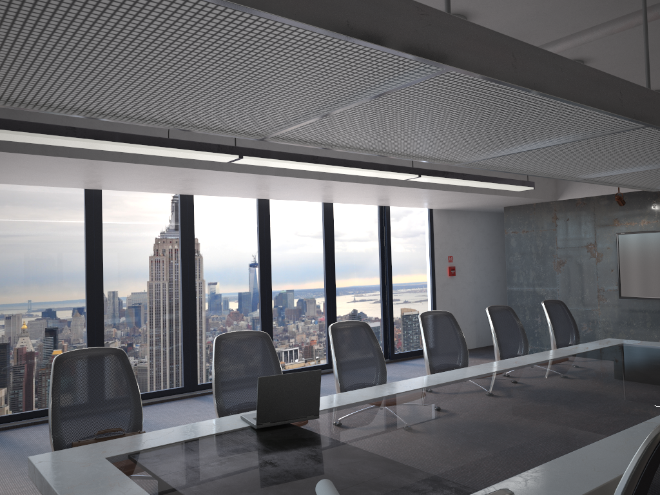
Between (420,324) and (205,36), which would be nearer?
(205,36)

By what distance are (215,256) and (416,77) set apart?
5.74 metres

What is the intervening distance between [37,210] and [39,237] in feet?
0.98

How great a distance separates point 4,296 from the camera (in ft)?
19.8

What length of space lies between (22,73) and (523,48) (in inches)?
75.8

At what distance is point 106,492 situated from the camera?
2192mm

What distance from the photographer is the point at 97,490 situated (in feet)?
7.24

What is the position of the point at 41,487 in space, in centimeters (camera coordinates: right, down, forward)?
(-122, 102, 242)

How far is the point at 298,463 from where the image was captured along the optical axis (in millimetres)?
2457

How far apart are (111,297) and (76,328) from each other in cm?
51

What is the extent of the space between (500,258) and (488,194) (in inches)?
136

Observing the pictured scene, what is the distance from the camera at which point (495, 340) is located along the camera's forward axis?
17.4 ft

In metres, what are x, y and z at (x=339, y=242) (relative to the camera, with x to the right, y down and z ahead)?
(0.16, -0.08, 8.88)

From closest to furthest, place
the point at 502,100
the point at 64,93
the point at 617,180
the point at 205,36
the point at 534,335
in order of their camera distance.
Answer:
the point at 205,36 < the point at 64,93 < the point at 502,100 < the point at 617,180 < the point at 534,335

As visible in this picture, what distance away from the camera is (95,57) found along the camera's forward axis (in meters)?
1.92

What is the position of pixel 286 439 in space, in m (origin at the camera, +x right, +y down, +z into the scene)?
(-0.21, 0.94, 2.80)

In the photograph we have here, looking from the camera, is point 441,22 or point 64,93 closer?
point 441,22

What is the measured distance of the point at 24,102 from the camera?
2.40m

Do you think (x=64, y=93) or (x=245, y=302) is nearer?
(x=64, y=93)

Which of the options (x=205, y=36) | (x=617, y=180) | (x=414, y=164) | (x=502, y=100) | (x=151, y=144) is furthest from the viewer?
(x=414, y=164)

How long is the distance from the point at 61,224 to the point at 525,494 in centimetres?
585

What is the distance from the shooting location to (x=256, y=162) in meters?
4.61

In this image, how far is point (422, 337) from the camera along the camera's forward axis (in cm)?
492
